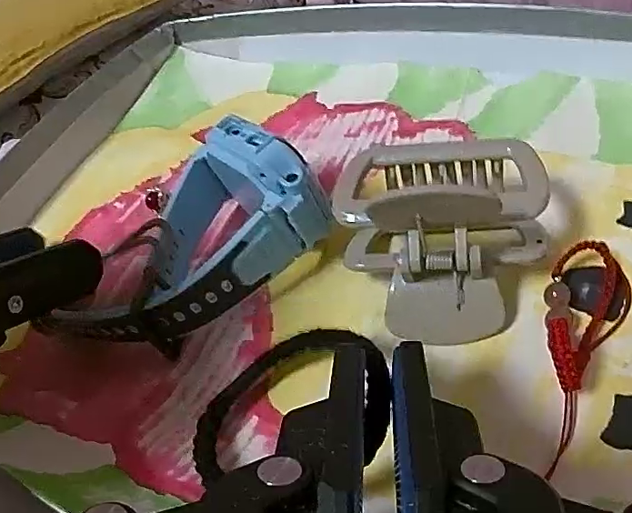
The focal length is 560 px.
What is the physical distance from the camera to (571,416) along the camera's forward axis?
125mm

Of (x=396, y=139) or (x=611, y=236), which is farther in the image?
(x=396, y=139)

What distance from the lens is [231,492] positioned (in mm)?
75

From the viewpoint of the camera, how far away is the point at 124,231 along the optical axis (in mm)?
223

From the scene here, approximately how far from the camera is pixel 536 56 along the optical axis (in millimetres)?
234

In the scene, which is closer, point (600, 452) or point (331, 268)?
point (600, 452)

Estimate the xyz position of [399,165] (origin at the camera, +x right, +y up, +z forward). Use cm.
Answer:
(2.5, 2.8, 16.7)

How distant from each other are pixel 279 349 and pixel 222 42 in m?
0.209

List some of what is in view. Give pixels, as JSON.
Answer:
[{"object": "red cord charm", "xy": [582, 306]}, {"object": "blue watch", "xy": [241, 206]}, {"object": "black hair tie", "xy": [245, 397]}]

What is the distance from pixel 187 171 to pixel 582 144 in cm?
14.9

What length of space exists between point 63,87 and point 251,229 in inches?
23.28

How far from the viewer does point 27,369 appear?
0.170 m

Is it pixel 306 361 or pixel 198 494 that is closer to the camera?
pixel 198 494

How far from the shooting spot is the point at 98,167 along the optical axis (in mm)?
263

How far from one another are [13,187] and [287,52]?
0.525 feet

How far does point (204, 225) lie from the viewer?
0.629 ft

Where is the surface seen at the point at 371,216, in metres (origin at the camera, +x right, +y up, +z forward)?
(0.014, 0.010, 0.140)

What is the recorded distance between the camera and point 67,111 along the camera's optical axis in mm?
263
